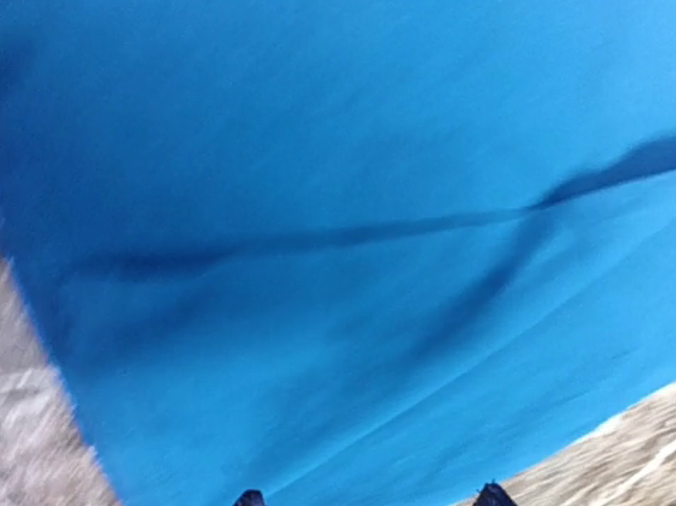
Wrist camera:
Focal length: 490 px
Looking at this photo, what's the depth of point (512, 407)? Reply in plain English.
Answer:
The photo places point (512, 407) at a depth of 17.8 centimetres.
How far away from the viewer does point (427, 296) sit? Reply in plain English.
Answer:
From the lens, point (427, 296) is about 16.0 centimetres away.
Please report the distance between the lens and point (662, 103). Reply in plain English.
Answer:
The estimated depth of point (662, 103) from the camera is 17.5 centimetres.
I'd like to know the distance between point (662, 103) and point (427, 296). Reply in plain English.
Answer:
In the real scene, point (662, 103) and point (427, 296) are separated by 14.1 centimetres, point to point.
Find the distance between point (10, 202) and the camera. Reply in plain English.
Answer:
The camera's distance to point (10, 202) comes out to 12.3 centimetres.
